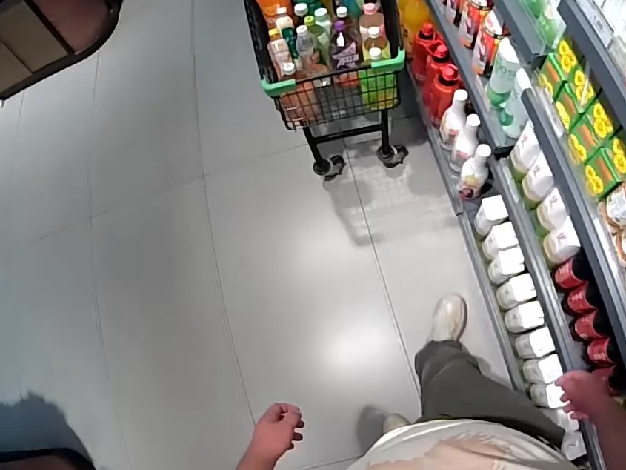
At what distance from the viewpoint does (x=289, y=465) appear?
1.505 metres

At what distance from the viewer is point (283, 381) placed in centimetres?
154.9

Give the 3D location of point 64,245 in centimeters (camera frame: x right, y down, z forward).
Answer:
(-111.5, 4.9, 180.9)

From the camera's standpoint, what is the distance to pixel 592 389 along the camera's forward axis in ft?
1.978

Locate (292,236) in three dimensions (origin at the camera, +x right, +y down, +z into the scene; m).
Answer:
(-0.075, 0.006, 1.672)

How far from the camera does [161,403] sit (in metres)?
1.548

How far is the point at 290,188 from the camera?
1.779 meters

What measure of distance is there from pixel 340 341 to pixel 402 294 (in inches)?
10.55

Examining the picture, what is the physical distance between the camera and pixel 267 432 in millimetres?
671

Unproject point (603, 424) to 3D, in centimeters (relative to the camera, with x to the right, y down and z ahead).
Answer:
(42.1, 29.4, 54.0)

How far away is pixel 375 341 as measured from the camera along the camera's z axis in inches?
59.48

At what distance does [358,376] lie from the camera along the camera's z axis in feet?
4.882

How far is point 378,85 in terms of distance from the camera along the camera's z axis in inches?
44.41
